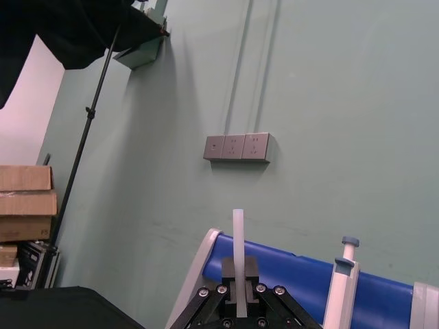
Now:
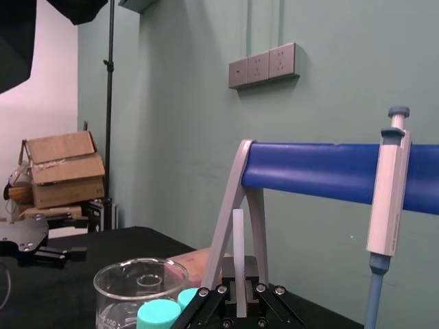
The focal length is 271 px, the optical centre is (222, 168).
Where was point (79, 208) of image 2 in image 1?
[14, 248]
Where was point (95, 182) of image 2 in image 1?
[41, 222]
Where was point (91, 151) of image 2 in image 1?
[47, 187]
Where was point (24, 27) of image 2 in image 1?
[13, 62]
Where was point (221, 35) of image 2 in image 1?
[204, 109]
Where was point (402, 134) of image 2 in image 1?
[352, 265]
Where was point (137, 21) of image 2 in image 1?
[127, 75]
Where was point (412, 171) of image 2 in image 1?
[359, 299]
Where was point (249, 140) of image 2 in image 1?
[216, 231]
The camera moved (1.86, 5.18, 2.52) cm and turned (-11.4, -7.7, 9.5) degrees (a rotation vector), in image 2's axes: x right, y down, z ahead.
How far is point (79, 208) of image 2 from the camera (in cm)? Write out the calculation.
Match in image 1: (14, 248)
Lens distortion: small
Corrected for the turn = (14, 248) rotated by (11.4, 7.7, -9.5) degrees = (84, 214)
Shift in y = 214 − 208 = 6 px, too small to triangulate
Depth ≈ 172.6 cm
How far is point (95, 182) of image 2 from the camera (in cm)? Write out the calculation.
Match in image 1: (41, 222)
Lens distortion: small
Corrected for the turn = (41, 222) rotated by (11.4, 7.7, -9.5) degrees = (99, 189)
Shift in y = 189 − 182 = 7 px, too small to triangulate
Depth ≈ 178.6 cm
